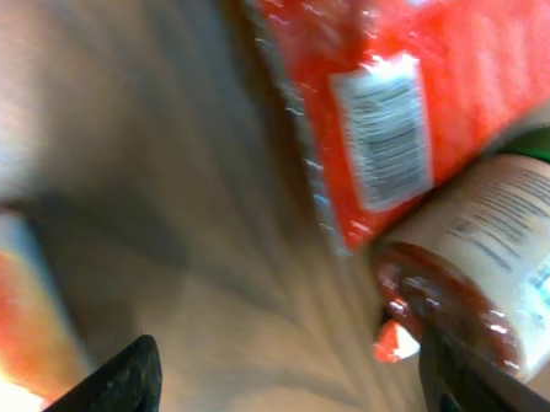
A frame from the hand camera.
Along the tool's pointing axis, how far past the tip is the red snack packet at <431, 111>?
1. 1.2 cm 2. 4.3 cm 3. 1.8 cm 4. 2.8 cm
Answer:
2
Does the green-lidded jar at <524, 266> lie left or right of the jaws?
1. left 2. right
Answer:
2
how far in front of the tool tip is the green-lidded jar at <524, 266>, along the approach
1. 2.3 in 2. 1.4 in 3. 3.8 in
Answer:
2
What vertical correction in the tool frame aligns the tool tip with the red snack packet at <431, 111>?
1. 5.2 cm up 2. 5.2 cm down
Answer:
1
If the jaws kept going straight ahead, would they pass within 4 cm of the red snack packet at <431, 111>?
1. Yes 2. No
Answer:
2
